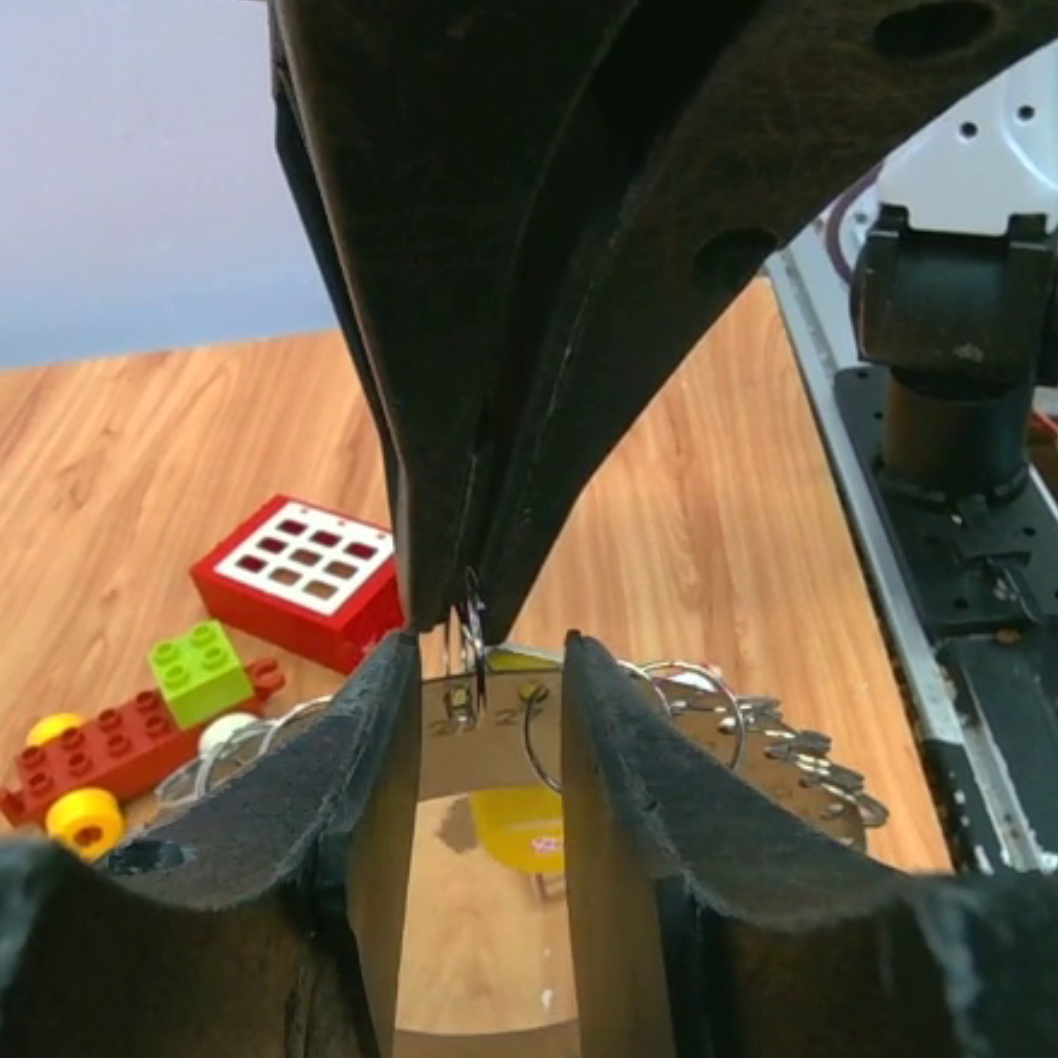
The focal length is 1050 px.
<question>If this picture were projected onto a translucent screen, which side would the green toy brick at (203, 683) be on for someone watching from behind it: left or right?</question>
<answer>right</answer>
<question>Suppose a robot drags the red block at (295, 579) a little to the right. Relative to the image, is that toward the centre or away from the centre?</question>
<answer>toward the centre</answer>
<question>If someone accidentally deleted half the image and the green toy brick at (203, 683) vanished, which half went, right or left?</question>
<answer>left</answer>
